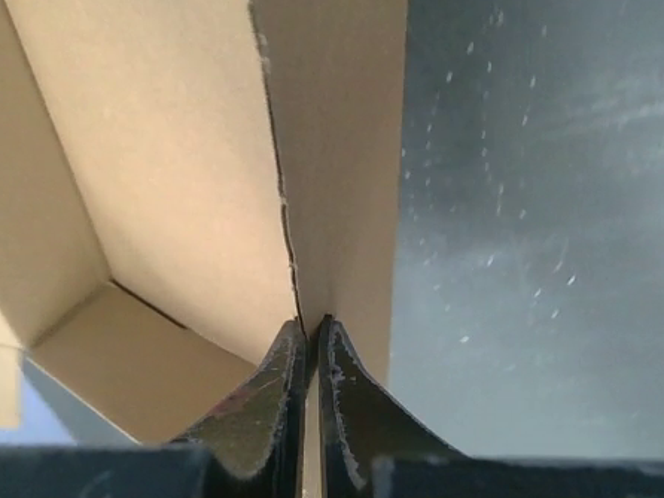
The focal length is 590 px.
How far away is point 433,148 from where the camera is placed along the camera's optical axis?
280mm

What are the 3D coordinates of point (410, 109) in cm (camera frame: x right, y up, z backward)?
(3.7, 6.6, -27.6)

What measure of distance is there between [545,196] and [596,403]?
4.81 inches

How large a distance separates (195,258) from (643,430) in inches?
9.59

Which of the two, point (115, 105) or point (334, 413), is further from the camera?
point (115, 105)

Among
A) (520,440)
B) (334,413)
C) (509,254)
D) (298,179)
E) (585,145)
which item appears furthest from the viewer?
(520,440)

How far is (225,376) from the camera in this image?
278 millimetres

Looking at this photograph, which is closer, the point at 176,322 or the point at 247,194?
the point at 247,194

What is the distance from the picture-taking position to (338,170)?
0.445ft

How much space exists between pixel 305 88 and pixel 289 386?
5.7 cm

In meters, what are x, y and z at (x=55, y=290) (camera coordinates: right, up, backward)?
(-0.143, -0.021, -0.301)

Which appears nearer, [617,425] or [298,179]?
[298,179]

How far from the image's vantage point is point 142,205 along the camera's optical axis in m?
0.262

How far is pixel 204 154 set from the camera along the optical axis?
213mm

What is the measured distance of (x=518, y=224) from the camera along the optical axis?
0.911 feet

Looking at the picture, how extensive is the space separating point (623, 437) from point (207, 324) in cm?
22.8

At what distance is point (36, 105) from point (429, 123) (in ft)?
0.584

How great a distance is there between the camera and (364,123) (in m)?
0.141

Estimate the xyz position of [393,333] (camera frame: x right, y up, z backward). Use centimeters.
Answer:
(3.8, -5.2, -35.9)

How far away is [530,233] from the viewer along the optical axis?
0.908 ft

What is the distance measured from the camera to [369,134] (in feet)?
0.479

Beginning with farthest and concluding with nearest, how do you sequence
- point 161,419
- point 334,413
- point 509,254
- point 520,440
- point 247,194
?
point 520,440 > point 509,254 > point 161,419 > point 247,194 > point 334,413
